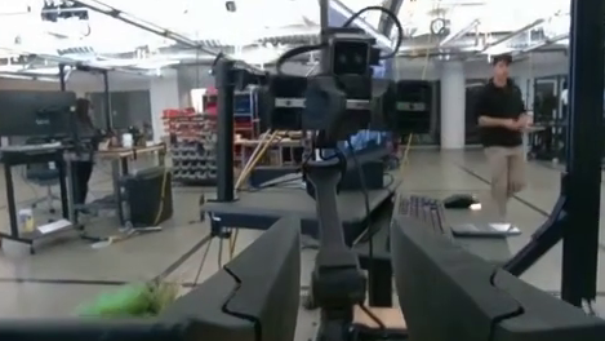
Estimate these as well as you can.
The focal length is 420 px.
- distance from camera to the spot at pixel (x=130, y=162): 4.89 m.
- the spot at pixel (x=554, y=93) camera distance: 4.90 m.
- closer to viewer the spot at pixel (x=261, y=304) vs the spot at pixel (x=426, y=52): The spot at pixel (x=261, y=304).
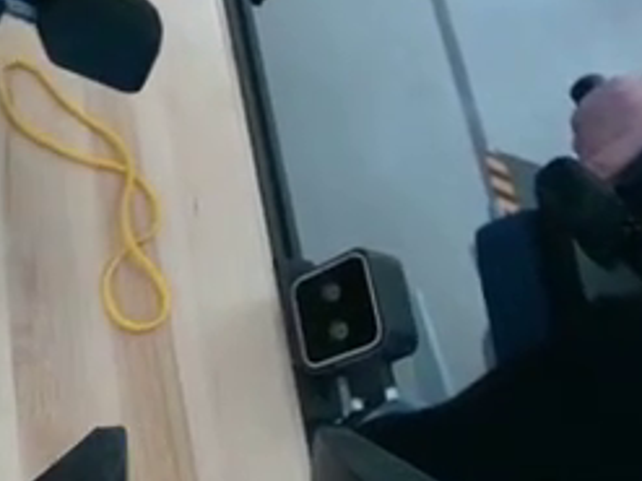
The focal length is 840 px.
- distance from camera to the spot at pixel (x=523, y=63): 2.87 m.
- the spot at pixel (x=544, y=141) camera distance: 2.73 m.
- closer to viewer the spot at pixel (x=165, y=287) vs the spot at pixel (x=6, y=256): The spot at pixel (x=6, y=256).
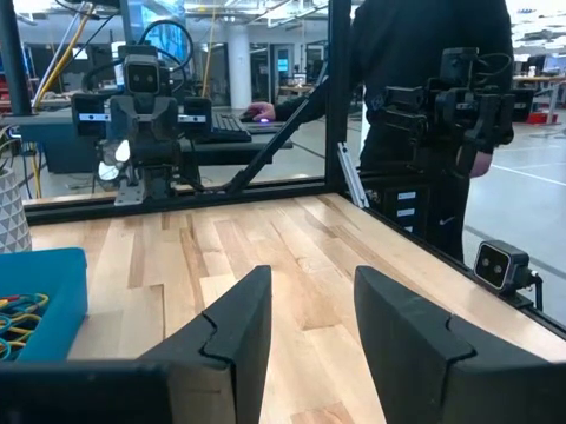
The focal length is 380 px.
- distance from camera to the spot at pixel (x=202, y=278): 0.38 m.
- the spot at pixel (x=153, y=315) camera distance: 0.33 m.
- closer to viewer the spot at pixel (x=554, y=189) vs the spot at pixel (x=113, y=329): The spot at pixel (x=113, y=329).
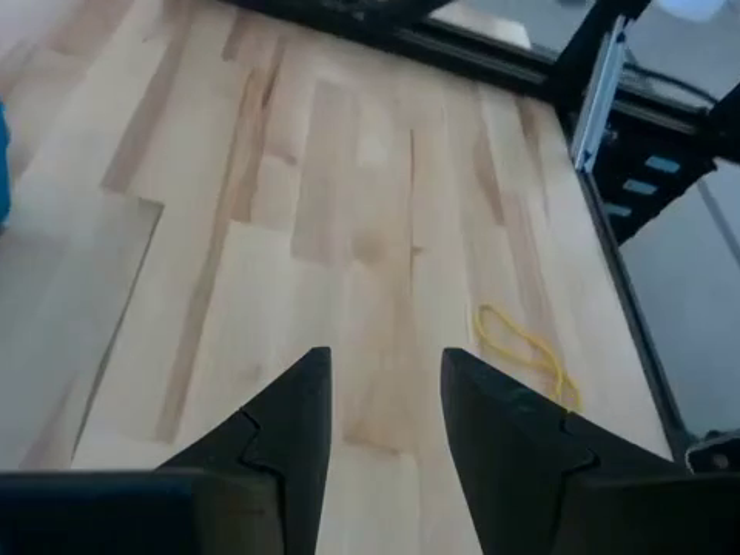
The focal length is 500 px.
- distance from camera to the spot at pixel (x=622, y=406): 0.36 m.
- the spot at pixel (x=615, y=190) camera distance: 0.67 m.
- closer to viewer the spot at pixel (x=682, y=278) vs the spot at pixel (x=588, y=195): The spot at pixel (x=588, y=195).
